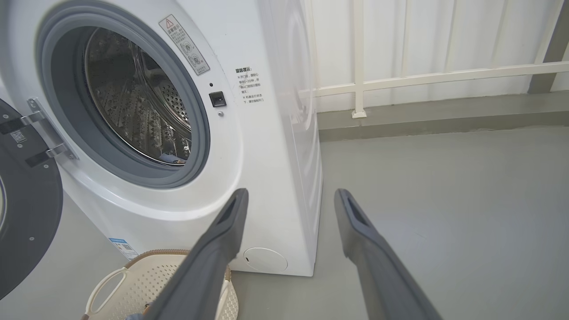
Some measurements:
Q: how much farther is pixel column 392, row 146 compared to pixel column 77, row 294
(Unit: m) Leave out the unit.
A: 0.344
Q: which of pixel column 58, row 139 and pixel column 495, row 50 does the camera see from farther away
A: pixel column 495, row 50
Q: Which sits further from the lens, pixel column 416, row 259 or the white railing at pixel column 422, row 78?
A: white railing at pixel column 422, row 78
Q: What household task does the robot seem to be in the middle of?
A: It seems to be doing the laundry.
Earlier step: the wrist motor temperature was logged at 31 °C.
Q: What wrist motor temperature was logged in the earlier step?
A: The wrist motor temperature was logged at 31 °C.
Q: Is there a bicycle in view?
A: No, there is no bicycle in view.
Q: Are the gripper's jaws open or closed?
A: The gripper's jaws are open.
